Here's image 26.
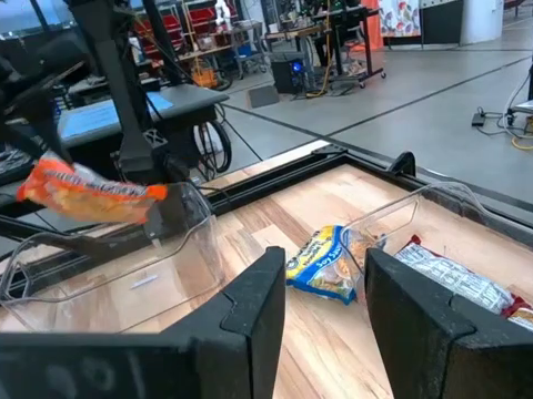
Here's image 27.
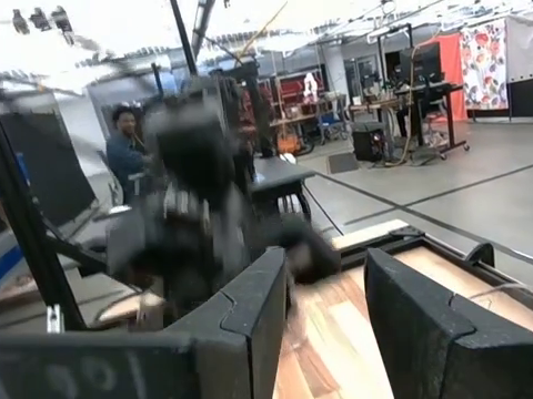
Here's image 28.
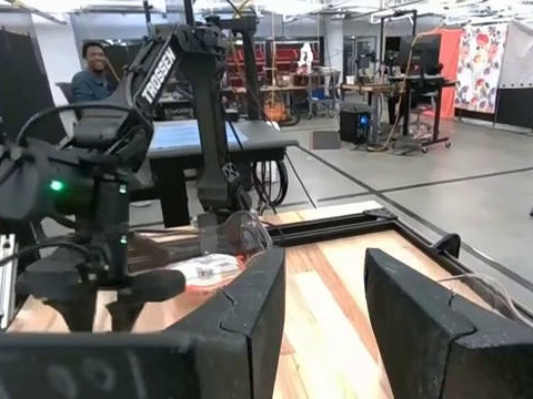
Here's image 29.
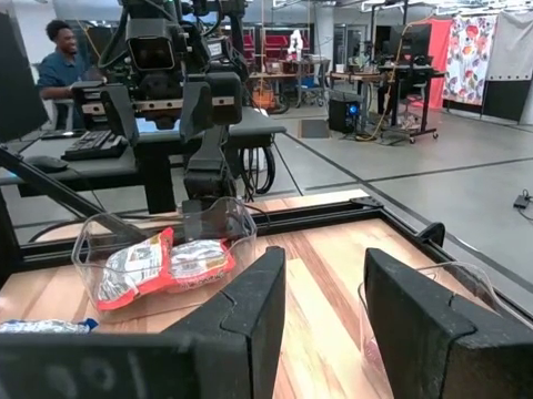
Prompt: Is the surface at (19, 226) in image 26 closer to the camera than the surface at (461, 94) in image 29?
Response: yes

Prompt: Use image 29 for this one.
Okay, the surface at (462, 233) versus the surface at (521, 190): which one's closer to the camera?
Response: surface at (462, 233)

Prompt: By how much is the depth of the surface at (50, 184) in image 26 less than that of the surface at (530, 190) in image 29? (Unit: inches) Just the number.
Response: 117.7

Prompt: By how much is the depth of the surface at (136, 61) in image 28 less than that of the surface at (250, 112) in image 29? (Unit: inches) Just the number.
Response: 40.3

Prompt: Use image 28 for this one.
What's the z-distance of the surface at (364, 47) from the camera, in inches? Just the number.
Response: 234.0

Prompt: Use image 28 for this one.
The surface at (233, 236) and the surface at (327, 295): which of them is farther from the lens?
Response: surface at (233, 236)

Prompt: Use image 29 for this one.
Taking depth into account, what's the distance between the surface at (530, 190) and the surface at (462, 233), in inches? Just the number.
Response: 52.7

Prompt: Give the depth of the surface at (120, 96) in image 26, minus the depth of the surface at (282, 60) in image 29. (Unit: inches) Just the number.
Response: -218.0

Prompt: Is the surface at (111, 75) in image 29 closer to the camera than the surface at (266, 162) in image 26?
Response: yes

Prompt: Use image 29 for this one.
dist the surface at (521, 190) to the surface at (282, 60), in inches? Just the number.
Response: 166.8

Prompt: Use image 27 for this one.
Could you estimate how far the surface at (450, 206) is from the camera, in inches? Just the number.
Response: 136.7

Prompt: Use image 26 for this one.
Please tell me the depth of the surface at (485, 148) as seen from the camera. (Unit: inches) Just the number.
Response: 108.4

